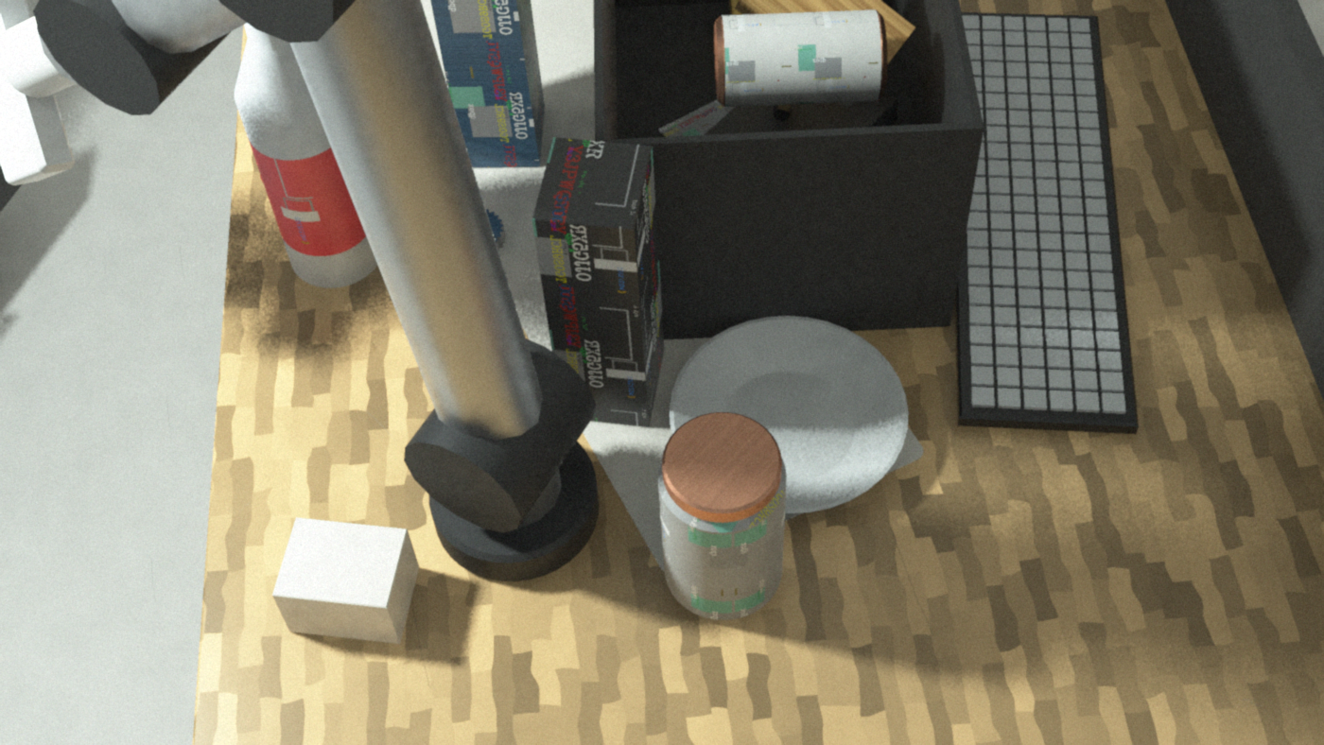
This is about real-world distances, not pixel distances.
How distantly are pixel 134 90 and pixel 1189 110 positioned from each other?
86.9 centimetres

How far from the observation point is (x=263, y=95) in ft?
3.882

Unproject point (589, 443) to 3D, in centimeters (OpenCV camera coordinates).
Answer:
(-5.4, 5.3, 124.9)

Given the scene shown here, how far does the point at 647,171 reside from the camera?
1101 millimetres

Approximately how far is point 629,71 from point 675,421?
385 mm

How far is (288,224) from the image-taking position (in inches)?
50.76

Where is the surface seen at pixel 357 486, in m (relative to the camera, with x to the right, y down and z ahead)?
(-0.224, 0.084, 1.236)

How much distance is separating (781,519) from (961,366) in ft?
0.803

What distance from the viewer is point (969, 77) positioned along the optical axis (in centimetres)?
114.8

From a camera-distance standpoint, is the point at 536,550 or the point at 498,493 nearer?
the point at 498,493

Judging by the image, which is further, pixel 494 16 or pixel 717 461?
pixel 494 16

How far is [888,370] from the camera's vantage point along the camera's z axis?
4.097ft

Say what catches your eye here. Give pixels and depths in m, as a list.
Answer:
- can (800,58): 1.204 m

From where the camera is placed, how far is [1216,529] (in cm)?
118.8

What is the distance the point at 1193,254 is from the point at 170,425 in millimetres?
1400

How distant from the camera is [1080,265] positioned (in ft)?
4.295

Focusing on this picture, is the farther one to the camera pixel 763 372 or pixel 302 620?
pixel 763 372

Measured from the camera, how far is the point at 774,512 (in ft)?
3.501
